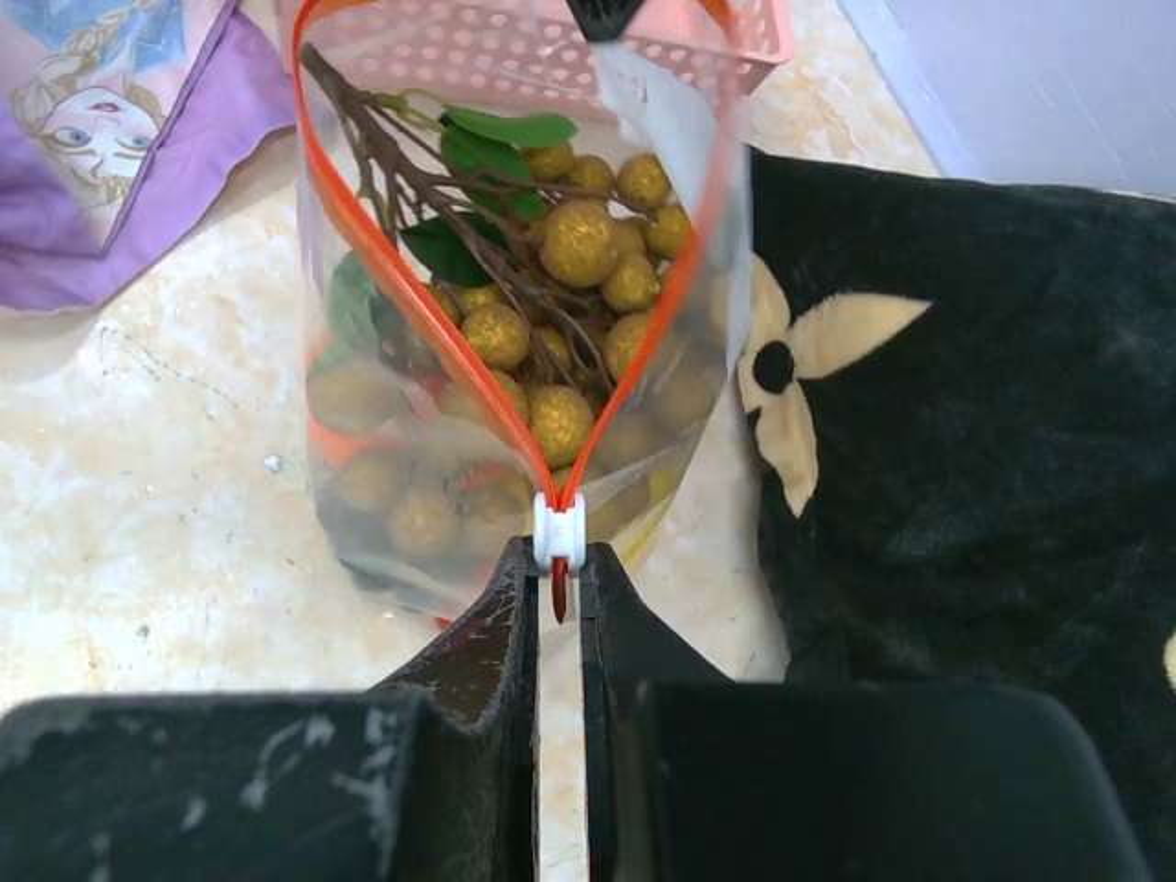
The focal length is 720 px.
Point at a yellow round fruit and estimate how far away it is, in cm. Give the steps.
Pixel: (497, 331)
Endpoints: (476, 313), (523, 359)
Apparent size = √((523 - 476)² + (359 - 313)²) = 66 px
True size ≈ 2.1 cm
Distance from the camera = focal length · true size / apparent size = 720 · 2.1 / 66 = 22.9 cm
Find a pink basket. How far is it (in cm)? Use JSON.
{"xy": [460, 41], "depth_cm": 37.4}
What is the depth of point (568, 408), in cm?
21.8
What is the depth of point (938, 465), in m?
0.326
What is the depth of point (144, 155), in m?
0.350
